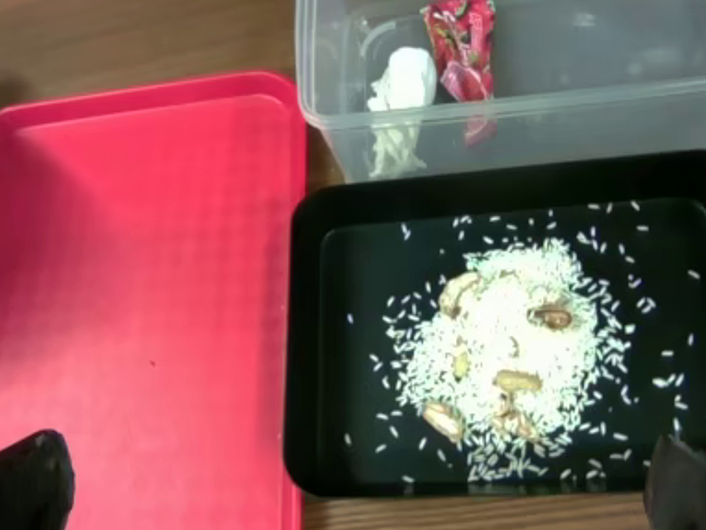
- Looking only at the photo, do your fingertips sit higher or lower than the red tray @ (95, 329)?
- Lower
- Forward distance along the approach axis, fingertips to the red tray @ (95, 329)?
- 279mm
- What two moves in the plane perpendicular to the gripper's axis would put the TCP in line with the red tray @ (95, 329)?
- Left 185mm; down 156mm
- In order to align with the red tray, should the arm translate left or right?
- Left
